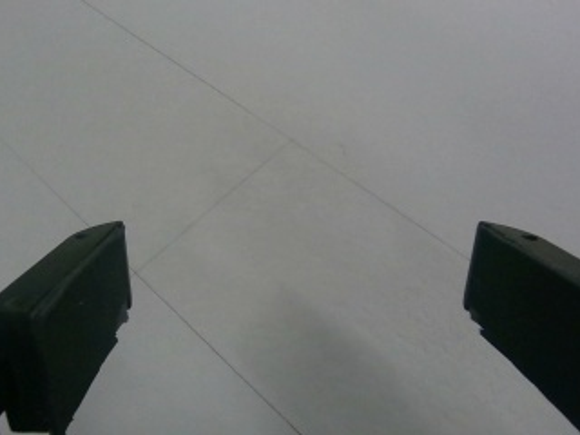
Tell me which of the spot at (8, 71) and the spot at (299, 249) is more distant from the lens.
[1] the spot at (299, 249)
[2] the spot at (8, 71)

2

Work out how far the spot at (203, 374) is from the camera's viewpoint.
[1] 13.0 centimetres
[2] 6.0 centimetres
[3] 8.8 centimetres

1

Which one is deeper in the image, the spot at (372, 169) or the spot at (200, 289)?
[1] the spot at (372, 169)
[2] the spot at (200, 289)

1

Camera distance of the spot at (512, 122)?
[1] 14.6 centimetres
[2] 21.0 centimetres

2

